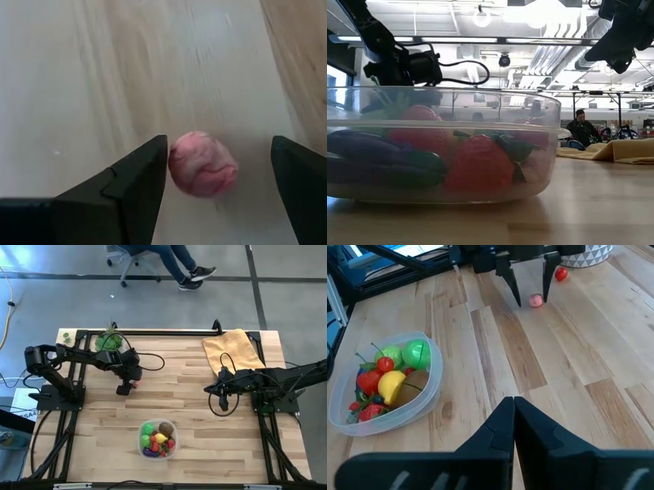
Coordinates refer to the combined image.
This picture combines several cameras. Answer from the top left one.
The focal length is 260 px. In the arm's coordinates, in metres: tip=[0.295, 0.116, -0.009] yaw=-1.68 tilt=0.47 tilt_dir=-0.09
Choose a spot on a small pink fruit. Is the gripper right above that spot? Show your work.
Small pink fruit: pixel (203, 164)
Spot straight below the gripper: (225, 149)
Error right in the picture ~ -0.010 m
Error up in the picture ~ -0.005 m
Picture right, in the arm's axes = (cos(yaw), sin(yaw)) = (cos(-1.68), sin(-1.68)) = (-0.109, -0.994)
Picture up, in the arm's axes = (-sin(yaw), cos(yaw)) = (0.994, -0.109)
Move = error right * picture right + error up * picture up = -0.010 * (-0.109, -0.994) + (-0.005) * (0.994, -0.109) = (-0.004, 0.010) m
Goal = tip + move = (0.295, 0.116) + (-0.004, 0.010) = (0.291, 0.126) m
Distance to move = sqrt((-0.004)**2 + 0.010**2) = 0.011 m
Lined up (within 0.02 m)? 0.011 < 0.02, so yes
